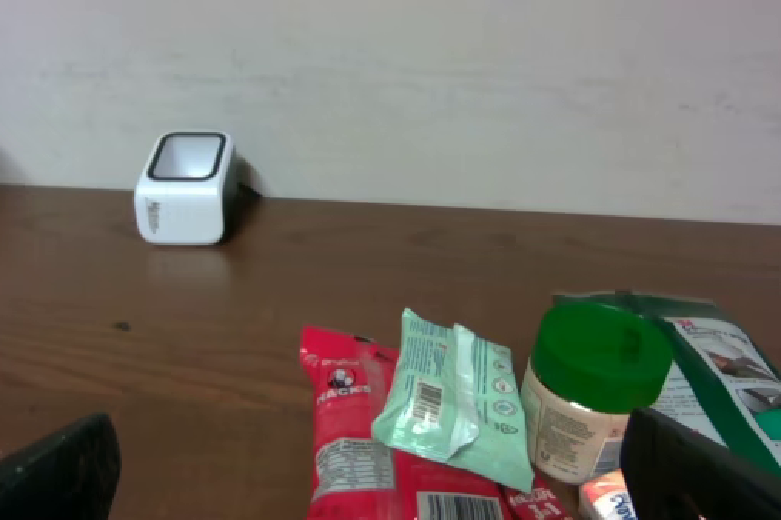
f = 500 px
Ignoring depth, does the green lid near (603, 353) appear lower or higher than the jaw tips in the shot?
higher
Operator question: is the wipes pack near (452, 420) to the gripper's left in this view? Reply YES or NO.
NO
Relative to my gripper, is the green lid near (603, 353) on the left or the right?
right
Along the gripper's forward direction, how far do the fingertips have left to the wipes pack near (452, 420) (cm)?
12.7cm
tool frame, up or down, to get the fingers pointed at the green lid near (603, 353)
down
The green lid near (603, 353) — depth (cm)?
24.8cm
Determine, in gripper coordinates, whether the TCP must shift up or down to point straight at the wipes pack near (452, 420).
down
